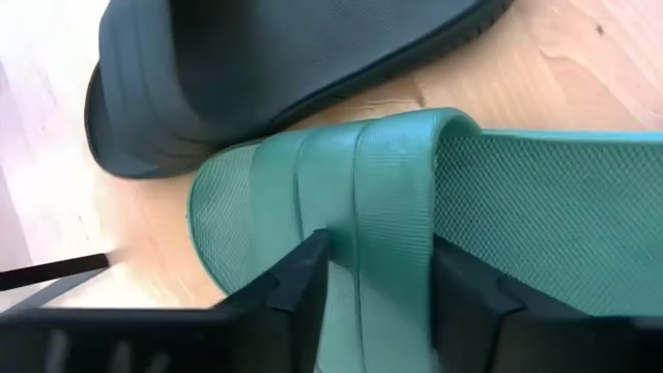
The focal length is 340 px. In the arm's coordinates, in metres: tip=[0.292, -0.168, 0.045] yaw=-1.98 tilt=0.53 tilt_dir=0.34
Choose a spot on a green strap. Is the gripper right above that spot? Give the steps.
Green strap: at (378, 197)
Going straight down, the gripper lands at: (365, 249)
Error right in the image ≈ 0.009 m
Error up in the image ≈ 0.017 m
Image right, in the arm's axes = (cos(yaw), sin(yaw)) = (cos(-1.98), sin(-1.98)) = (-0.398, -0.917)
Image up, in the arm's axes = (-sin(yaw), cos(yaw)) = (0.917, -0.398)
Move = error right × image right + error up × image up = 0.009 × (-0.398, -0.917) + 0.017 × (0.917, -0.398) = (0.012, -0.015) m
Target = tip + move = (0.292, -0.168) + (0.012, -0.015) = (0.304, -0.183) m
Length of the move = √(0.012² + (-0.015)²) = 0.019 m
Lined up (within 0.02 m)? 0.019 < 0.02, so yes
